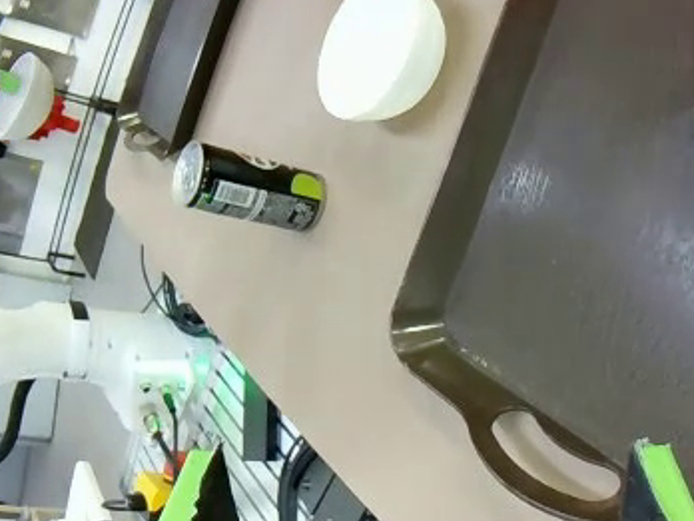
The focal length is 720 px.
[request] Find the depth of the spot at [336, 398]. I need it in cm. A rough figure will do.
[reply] 54 cm.
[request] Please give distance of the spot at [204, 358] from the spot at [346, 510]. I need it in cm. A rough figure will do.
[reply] 40 cm.
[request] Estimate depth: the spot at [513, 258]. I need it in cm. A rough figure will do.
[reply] 41 cm.
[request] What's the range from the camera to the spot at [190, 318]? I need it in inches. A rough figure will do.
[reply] 41 in.
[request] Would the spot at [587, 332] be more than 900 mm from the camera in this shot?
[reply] No.
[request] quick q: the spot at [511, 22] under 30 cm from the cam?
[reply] No.
